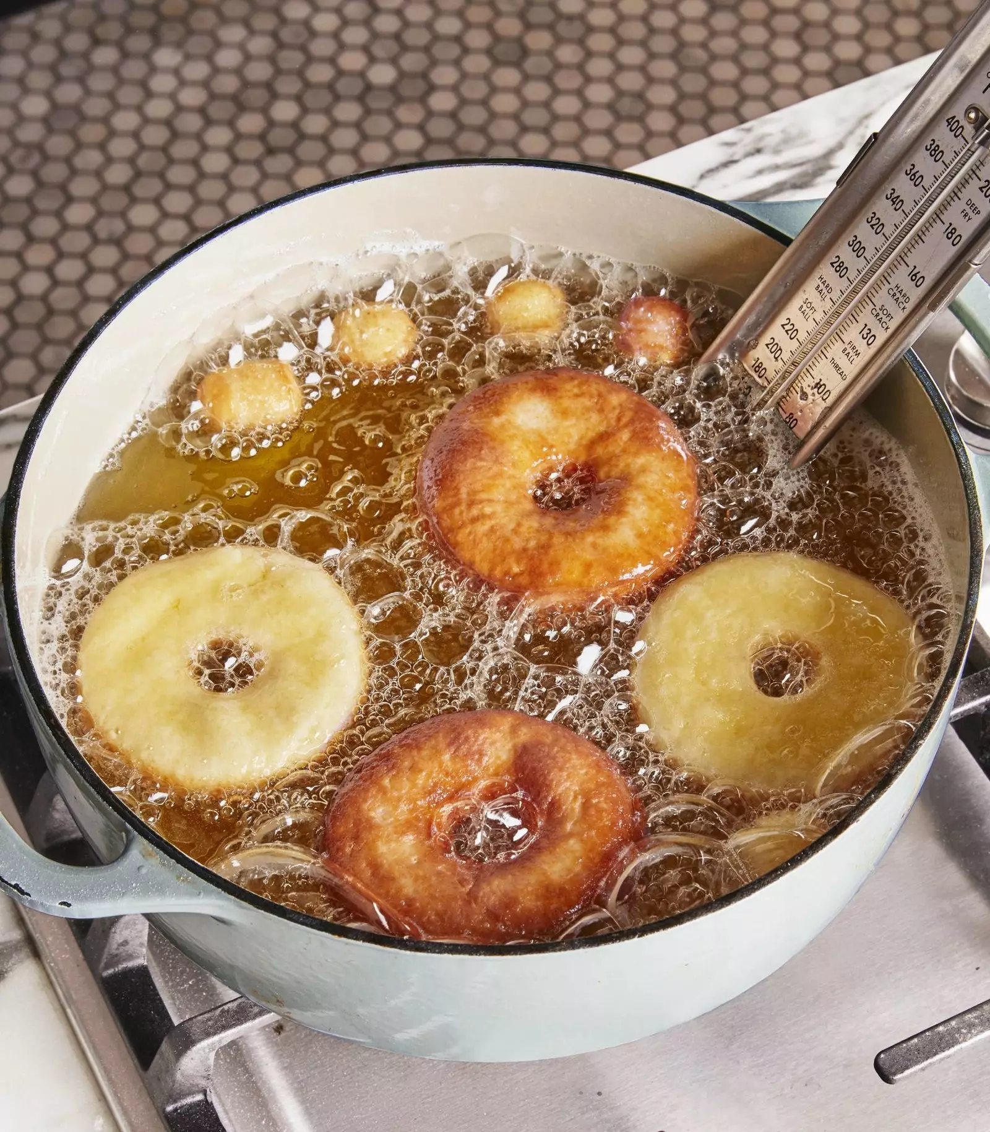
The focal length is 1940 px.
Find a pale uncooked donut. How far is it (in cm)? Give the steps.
Position in the image: (729, 694)
Edge pixels: (636, 669), (912, 671)
Apparent size = √((912 - 636)² + (671 - 669)²) = 276 px
True size ≈ 8.0 cm
Distance = focal length × true size / apparent size = 1940 × 8.0 / 276 = 56.2 cm
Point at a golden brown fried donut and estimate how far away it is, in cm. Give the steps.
Position in the image: (446, 827)
Edge pixels: (323, 842), (638, 811)
Apparent size = √((638 - 323)² + (842 - 811)²) = 317 px
True size ≈ 8.7 cm
Distance = focal length × true size / apparent size = 1940 × 8.7 / 317 = 53.2 cm
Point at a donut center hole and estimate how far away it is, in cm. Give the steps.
Position in the image: (487, 827)
Edge pixels: (435, 834), (538, 819)
Apparent size = √((538 - 435)² + (834 - 819)²) = 104 px
True size ≈ 2.9 cm
Distance = focal length × true size / apparent size = 1940 × 2.9 / 104 = 54.1 cm
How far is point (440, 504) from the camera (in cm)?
59.3
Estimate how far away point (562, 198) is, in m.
0.62
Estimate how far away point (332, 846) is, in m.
0.54
